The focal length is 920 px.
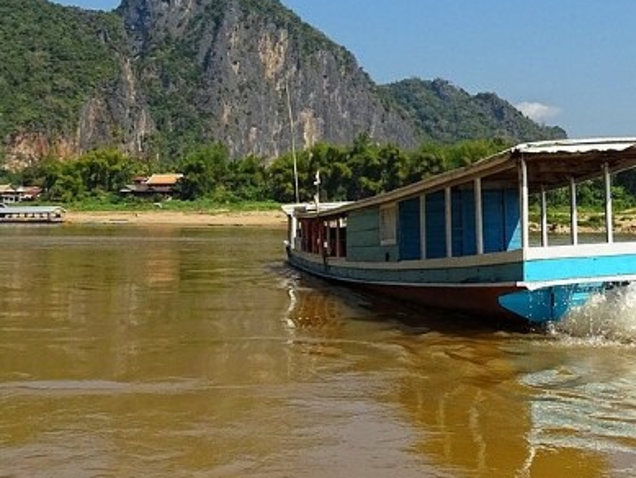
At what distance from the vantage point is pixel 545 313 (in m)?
15.0

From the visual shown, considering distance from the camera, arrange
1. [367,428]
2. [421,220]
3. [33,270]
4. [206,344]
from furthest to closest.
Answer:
1. [33,270]
2. [421,220]
3. [206,344]
4. [367,428]

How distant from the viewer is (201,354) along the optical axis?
13721 millimetres

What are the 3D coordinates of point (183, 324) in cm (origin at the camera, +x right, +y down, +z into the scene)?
(-239, 152, 1714)

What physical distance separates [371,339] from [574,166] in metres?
4.89

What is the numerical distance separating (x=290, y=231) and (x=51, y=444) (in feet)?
86.5

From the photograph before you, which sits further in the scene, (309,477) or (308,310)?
(308,310)

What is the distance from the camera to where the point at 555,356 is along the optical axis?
13205 mm

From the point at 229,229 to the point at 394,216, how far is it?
59.6 metres

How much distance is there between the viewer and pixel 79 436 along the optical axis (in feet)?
28.9

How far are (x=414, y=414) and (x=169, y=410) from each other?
2.53 m

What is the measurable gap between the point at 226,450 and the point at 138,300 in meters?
13.7

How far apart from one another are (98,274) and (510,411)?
855 inches

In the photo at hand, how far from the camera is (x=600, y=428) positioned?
8745mm

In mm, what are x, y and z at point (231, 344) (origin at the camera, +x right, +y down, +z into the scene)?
(-1322, 1619, 14772)

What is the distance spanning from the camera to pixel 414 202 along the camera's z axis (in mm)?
19234

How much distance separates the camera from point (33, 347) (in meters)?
14.4

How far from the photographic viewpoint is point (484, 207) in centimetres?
1727

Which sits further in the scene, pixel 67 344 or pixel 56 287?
pixel 56 287

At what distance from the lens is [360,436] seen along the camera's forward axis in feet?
28.8

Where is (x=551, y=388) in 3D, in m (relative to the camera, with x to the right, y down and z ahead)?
(2.75, 1.74, 10.82)

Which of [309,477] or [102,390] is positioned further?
[102,390]

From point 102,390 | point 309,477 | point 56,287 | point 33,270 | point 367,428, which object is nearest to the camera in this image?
point 309,477
